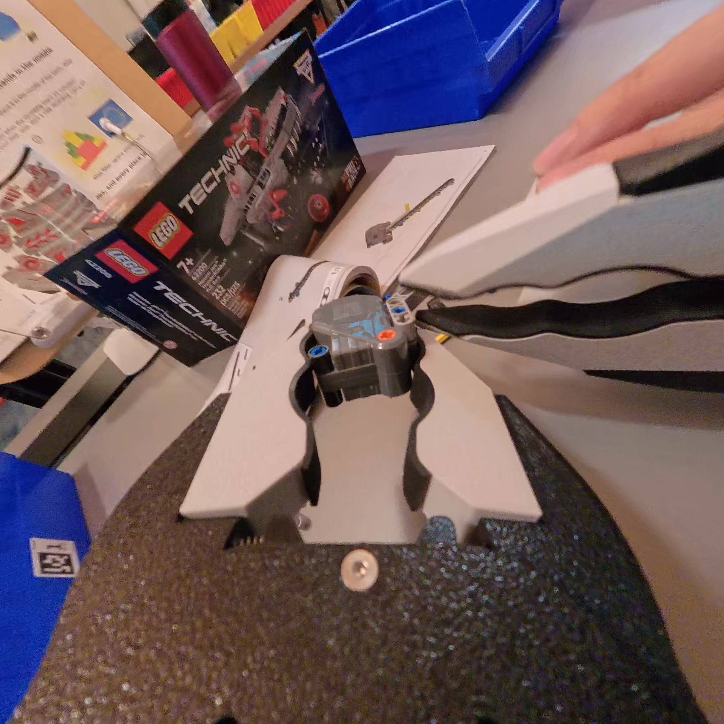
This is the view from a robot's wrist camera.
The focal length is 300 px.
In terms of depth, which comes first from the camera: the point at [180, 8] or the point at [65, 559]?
I'd say the point at [65, 559].
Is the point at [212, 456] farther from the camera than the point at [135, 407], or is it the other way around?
The point at [135, 407] is deeper.
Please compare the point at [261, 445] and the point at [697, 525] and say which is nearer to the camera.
The point at [261, 445] is the nearer one.
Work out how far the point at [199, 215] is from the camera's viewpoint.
The camera is 24.9 cm from the point at [199, 215].
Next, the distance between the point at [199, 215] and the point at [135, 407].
I get 23.4 cm.
